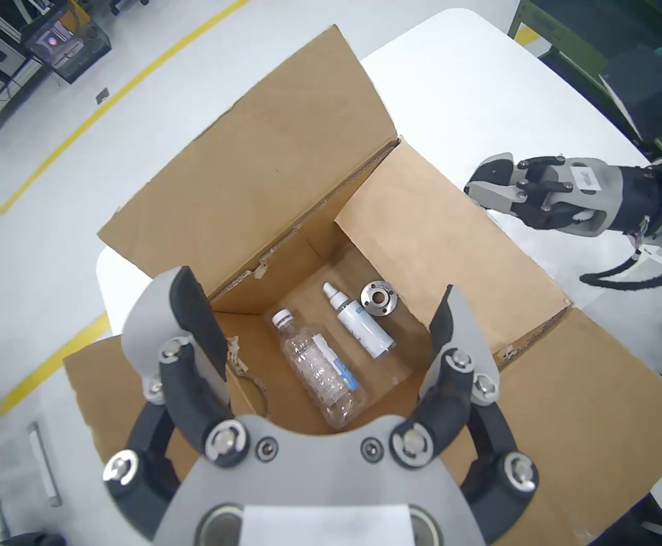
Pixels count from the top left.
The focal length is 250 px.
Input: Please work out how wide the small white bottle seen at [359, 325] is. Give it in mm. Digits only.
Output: 38
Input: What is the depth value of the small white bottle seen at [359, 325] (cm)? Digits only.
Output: 36
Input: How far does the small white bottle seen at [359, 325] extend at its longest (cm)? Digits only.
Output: 14
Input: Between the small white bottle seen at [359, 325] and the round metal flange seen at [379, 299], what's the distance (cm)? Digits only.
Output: 5
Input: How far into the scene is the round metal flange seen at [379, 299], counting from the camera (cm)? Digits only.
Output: 38
